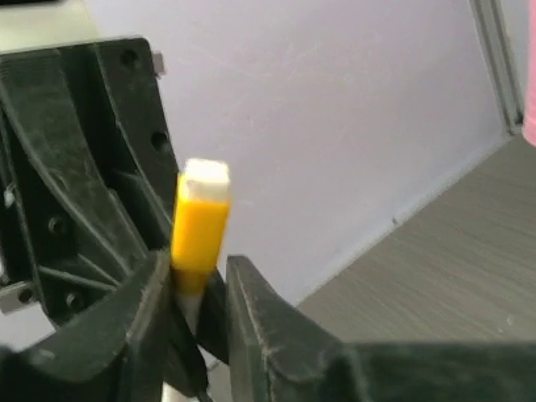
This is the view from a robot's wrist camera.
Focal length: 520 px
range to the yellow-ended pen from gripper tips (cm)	3.6
